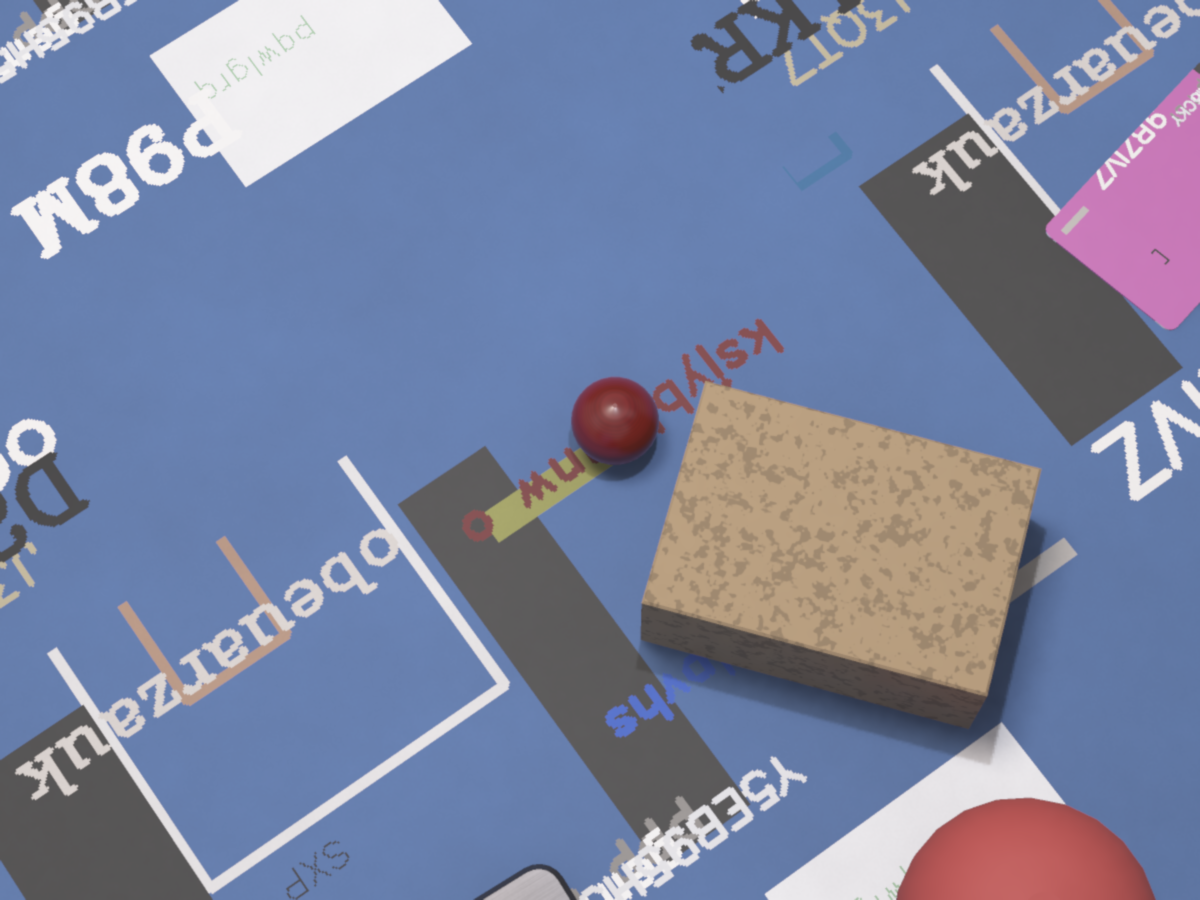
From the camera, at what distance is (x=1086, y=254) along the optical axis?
2.799 feet

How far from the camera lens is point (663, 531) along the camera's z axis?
2.555 feet

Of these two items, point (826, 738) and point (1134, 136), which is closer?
point (826, 738)

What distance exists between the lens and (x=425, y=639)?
81.3cm

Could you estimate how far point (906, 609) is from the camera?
2.526ft

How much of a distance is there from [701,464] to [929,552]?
7.3 cm

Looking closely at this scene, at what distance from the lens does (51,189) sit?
864mm

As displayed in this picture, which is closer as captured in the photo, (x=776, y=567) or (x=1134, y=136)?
(x=776, y=567)

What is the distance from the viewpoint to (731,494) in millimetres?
782

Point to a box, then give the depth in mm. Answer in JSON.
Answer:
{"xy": [839, 555], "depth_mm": 776}

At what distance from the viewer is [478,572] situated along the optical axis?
82.0cm

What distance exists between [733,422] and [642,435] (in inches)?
1.39

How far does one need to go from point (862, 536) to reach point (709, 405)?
61 millimetres

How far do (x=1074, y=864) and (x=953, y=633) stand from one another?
3.19 inches

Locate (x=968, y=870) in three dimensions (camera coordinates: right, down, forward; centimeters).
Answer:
(10.2, 11.7, 72.4)

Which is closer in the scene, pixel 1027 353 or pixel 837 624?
pixel 837 624

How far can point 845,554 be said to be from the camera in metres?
0.78

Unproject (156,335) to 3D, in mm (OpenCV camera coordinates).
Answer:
(-144, -37, 847)
